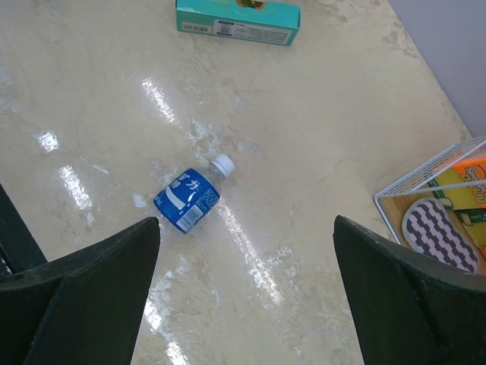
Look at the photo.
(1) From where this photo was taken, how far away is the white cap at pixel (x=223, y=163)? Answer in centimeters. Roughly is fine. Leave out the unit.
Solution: 41
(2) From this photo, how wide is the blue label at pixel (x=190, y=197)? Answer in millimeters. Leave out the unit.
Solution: 69
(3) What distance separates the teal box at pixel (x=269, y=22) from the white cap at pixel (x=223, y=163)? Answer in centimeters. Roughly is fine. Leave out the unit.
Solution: 23
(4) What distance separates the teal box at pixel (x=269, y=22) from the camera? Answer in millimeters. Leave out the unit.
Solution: 447
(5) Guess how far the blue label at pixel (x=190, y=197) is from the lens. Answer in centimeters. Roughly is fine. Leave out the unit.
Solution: 38
